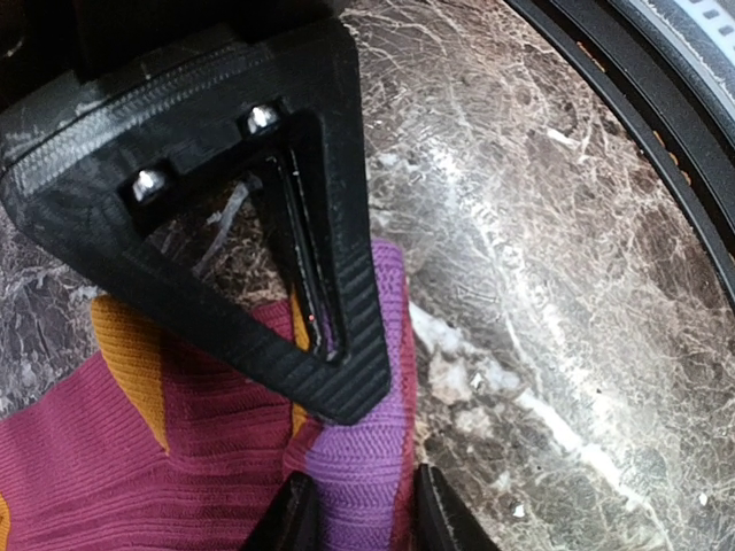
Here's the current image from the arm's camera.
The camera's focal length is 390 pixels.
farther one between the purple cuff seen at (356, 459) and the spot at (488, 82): The spot at (488, 82)
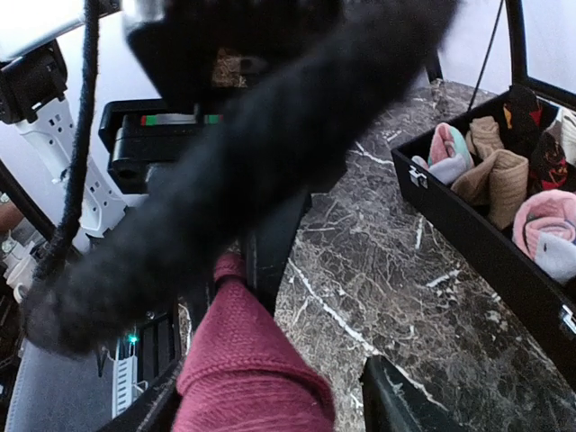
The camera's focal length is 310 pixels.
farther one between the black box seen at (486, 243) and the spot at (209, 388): The black box seen at (486, 243)
